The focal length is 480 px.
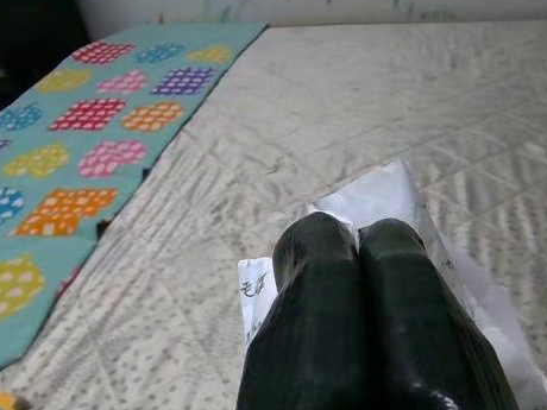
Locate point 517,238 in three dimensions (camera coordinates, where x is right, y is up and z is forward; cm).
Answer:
(30.9, -4.2, 59.2)

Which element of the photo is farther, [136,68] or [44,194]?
[136,68]

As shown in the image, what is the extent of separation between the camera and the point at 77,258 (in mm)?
690

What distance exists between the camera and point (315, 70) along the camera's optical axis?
111.1 cm

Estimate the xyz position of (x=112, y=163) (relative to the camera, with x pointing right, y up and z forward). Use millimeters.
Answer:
(-284, 73, 893)

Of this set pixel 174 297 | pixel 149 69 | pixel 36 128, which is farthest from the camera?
pixel 149 69

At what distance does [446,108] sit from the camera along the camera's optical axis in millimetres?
885

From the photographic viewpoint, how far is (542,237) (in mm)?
588

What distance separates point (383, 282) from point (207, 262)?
1.922 ft

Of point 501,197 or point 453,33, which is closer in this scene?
point 501,197

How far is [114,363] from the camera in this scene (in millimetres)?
537

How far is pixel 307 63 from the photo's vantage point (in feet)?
3.77

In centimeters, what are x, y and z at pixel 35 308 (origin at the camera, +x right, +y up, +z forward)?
(-29.2, -12.8, 62.3)

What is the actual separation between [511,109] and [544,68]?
20.9cm

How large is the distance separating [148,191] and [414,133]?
45.7cm

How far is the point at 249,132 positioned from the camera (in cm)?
91.8

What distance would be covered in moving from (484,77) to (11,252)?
0.90 m

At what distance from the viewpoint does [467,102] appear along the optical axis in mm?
891

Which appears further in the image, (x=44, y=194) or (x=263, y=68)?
(x=263, y=68)

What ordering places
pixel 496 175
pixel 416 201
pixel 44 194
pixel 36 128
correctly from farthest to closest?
1. pixel 36 128
2. pixel 44 194
3. pixel 496 175
4. pixel 416 201

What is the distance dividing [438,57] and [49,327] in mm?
930

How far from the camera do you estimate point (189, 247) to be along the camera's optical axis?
67.5 cm

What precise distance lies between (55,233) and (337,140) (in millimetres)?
468
